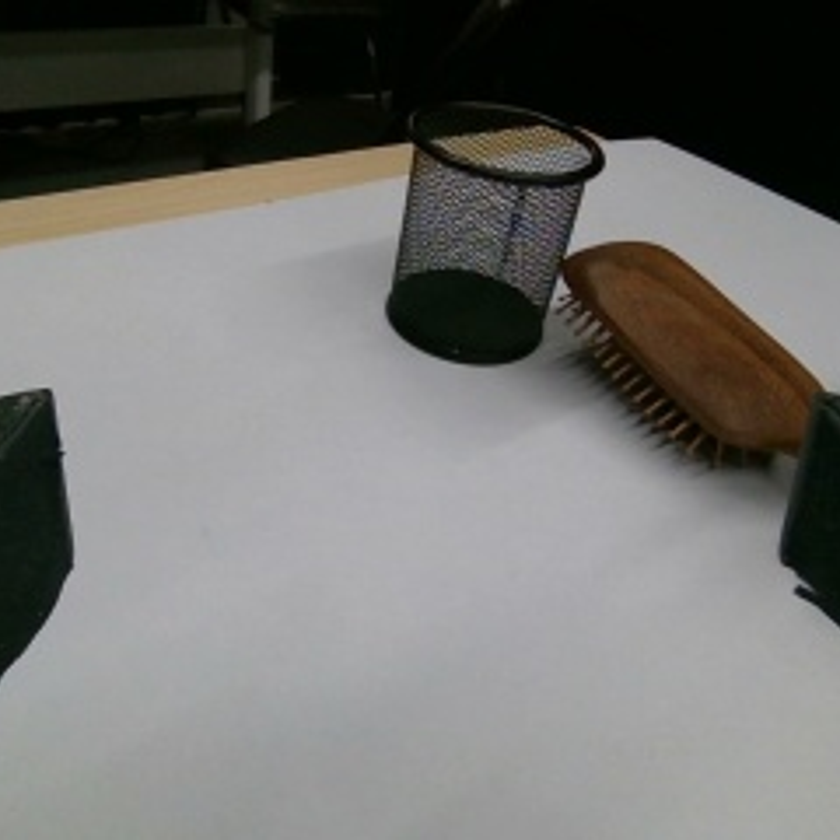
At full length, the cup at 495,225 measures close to 12.4cm.
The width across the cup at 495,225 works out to 7.3cm.
